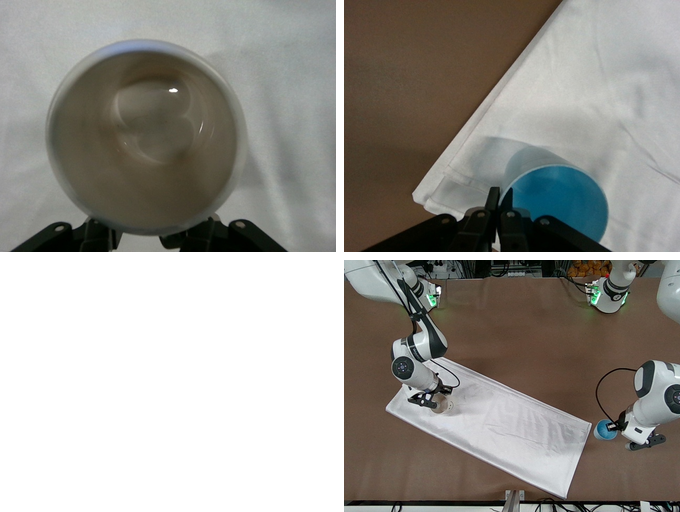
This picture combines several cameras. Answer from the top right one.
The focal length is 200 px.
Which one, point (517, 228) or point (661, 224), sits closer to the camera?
point (517, 228)

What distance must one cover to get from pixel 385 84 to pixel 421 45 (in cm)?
5.4

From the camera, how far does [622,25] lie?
0.738 ft

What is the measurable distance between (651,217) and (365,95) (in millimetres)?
355

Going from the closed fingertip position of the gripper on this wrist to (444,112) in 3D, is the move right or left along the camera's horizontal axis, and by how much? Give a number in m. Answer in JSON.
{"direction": "left", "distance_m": 0.062}

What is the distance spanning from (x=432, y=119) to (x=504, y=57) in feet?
0.32

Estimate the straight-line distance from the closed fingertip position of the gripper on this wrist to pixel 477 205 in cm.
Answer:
7.0

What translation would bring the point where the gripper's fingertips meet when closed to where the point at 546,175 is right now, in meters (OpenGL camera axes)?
(0.046, 0.012, -0.055)

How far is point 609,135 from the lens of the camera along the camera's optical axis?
238mm

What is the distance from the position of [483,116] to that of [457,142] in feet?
0.13

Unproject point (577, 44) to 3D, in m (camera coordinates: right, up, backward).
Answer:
(0.070, 0.091, -0.220)

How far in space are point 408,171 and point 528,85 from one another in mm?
157

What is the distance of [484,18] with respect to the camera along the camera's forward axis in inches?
8.22

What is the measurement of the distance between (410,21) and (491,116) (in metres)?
0.12

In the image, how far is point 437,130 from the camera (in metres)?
0.21

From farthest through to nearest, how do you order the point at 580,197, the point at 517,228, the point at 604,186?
the point at 604,186 > the point at 580,197 > the point at 517,228

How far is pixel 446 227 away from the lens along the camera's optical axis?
10.6 centimetres

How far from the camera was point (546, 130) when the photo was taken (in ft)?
0.75

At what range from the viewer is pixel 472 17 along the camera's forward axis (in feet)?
0.68

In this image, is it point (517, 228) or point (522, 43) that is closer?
point (517, 228)

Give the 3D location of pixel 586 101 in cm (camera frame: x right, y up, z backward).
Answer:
(8.1, 3.1, -22.8)

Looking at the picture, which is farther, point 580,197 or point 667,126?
point 667,126

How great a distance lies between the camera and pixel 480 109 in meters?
0.21

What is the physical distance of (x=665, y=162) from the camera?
24.6cm

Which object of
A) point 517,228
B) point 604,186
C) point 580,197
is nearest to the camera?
point 517,228

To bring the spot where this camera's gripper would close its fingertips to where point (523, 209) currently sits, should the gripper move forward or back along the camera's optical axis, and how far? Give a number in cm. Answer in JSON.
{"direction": "back", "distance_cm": 3.0}

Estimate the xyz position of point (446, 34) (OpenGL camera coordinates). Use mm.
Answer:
(-68, 95, -207)
